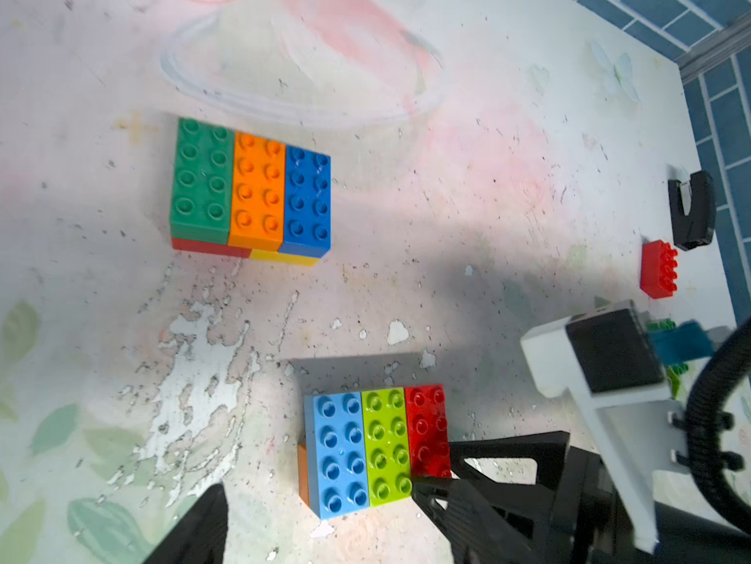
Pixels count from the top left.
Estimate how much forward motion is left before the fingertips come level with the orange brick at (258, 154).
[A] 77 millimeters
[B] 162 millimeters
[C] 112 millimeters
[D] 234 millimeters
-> B
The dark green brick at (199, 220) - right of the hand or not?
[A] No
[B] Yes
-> A
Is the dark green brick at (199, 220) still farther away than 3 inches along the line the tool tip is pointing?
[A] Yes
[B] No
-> A
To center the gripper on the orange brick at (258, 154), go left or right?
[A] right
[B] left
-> B
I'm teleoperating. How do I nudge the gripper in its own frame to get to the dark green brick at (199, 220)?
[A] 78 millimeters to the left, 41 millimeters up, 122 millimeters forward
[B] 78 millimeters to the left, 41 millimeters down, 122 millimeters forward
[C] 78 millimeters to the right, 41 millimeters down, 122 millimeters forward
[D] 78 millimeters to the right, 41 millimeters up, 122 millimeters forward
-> A
